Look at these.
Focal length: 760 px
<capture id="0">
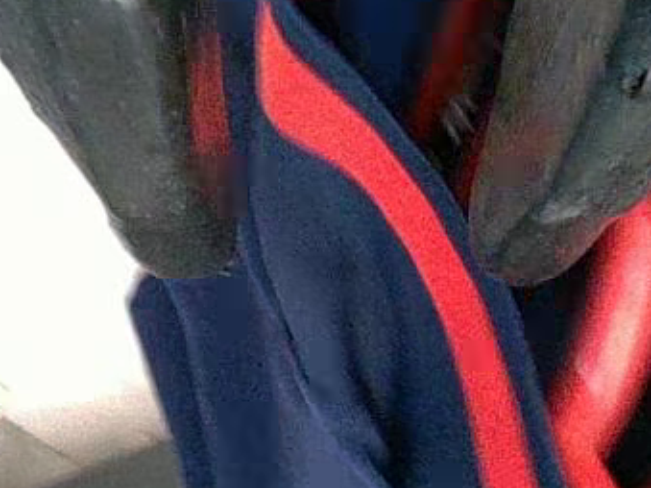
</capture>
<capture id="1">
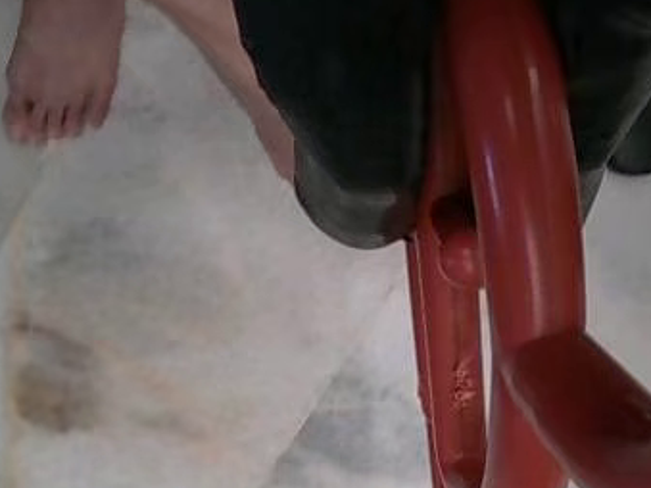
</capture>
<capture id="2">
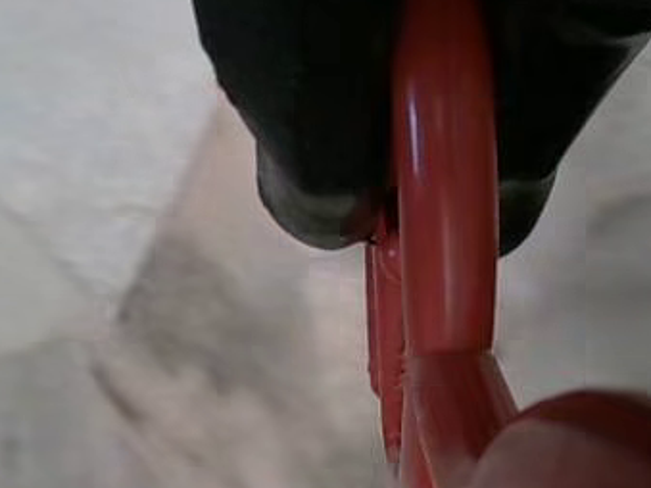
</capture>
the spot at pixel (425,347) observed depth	65 mm
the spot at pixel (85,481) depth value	734 mm
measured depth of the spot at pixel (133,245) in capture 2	667 mm
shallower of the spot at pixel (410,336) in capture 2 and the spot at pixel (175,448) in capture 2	the spot at pixel (410,336) in capture 2
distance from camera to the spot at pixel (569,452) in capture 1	63 mm
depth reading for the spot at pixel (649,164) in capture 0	69 mm
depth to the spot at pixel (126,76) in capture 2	642 mm
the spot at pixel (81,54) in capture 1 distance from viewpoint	589 mm
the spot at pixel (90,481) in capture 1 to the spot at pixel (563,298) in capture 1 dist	708 mm
